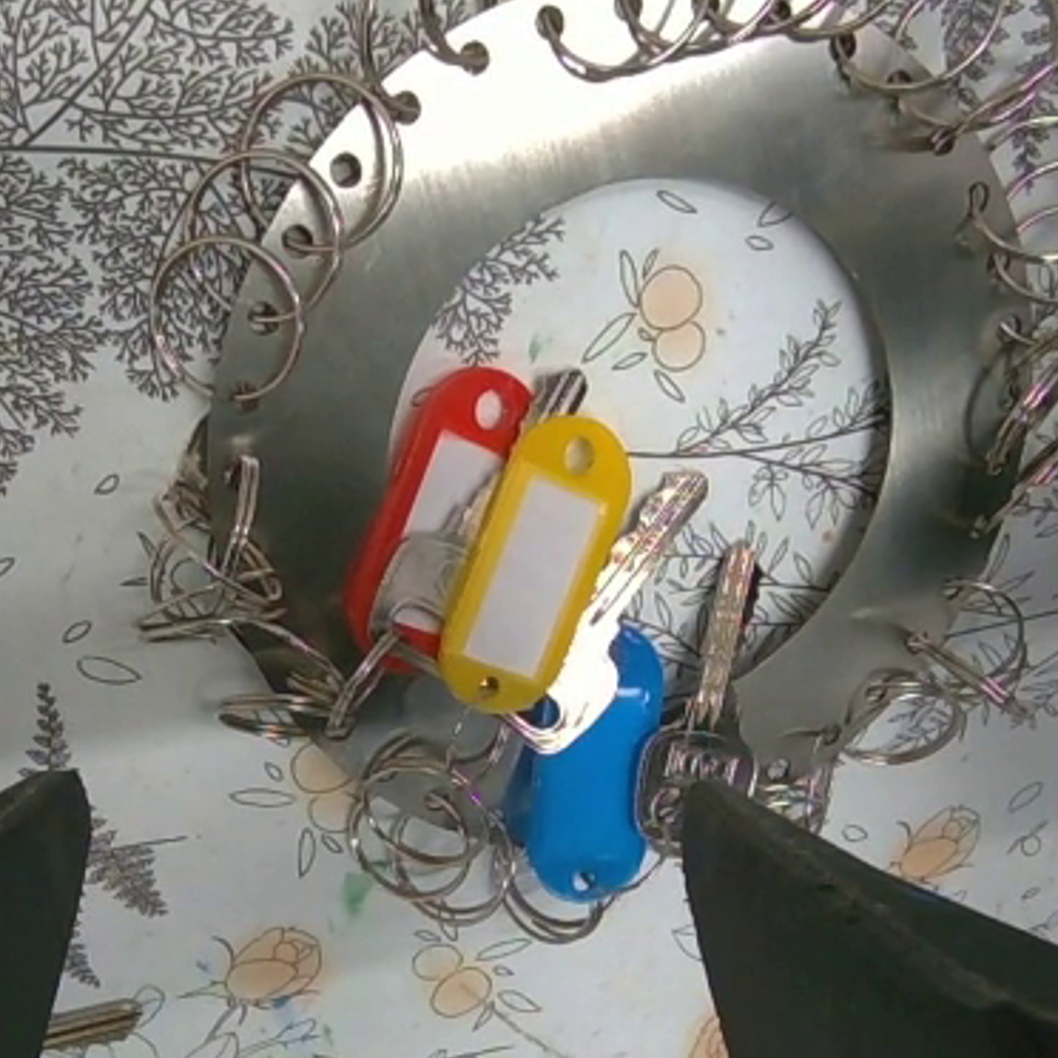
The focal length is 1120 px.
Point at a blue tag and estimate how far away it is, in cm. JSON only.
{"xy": [578, 829], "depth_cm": 19.0}
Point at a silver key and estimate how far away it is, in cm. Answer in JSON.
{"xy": [587, 684], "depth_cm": 18.5}
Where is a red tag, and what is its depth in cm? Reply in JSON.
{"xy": [465, 428], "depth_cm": 17.0}
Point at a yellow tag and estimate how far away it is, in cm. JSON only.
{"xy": [567, 484], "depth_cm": 17.4}
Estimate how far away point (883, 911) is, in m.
0.10
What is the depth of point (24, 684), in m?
0.18
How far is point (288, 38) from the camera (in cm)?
14.8
